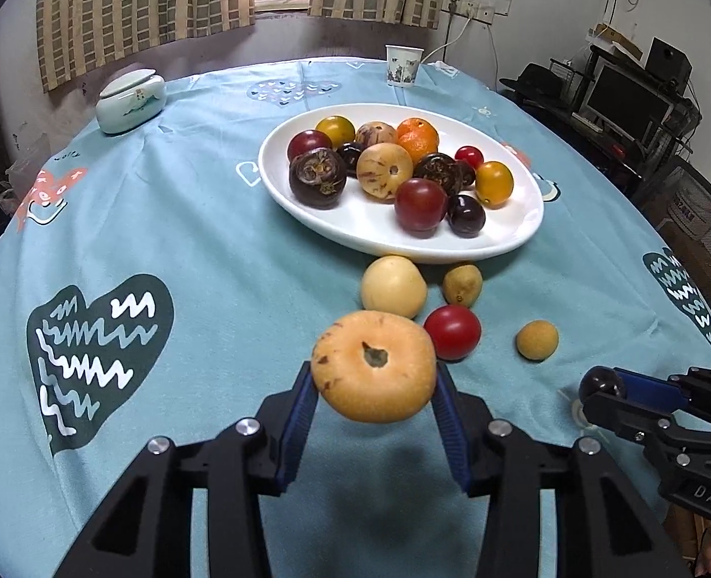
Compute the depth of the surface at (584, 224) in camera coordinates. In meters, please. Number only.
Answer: 0.269
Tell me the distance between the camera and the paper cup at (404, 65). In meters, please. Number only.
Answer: 0.463
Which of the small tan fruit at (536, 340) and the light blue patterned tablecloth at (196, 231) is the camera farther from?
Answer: light blue patterned tablecloth
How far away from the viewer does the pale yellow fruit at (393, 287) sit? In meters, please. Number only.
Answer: 0.168
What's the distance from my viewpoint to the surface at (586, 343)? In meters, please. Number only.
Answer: 0.181
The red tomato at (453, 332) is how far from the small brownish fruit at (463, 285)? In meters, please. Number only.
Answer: 0.039
